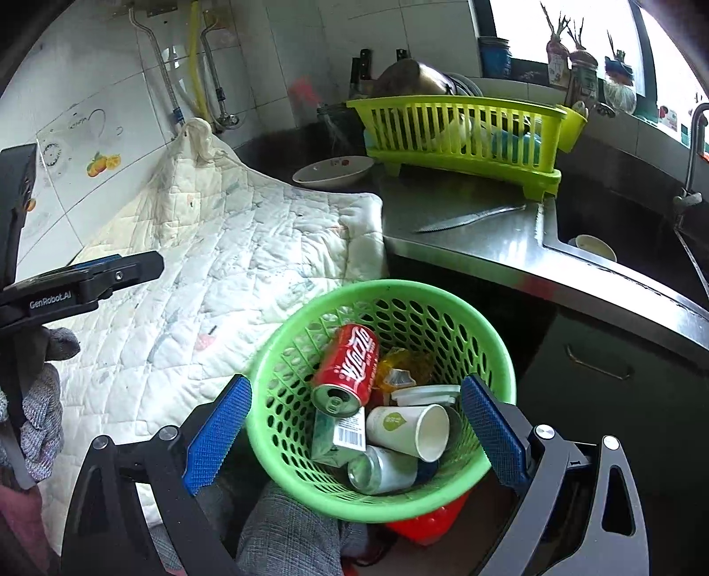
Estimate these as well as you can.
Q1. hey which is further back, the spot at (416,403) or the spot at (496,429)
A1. The spot at (416,403).

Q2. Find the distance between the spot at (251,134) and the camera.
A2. Maybe 0.705 m.

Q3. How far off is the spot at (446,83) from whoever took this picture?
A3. It's 0.381 m away.

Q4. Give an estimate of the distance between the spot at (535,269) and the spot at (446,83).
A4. 0.401 m

